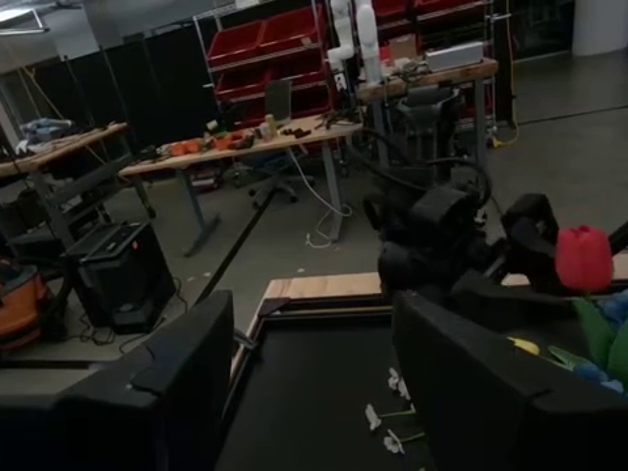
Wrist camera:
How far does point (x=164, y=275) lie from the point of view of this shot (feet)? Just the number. 8.9
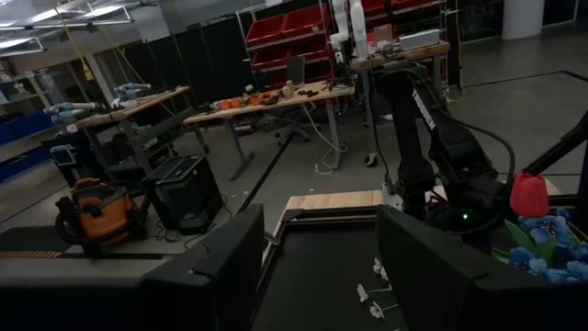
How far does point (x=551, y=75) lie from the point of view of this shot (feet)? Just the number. 12.8
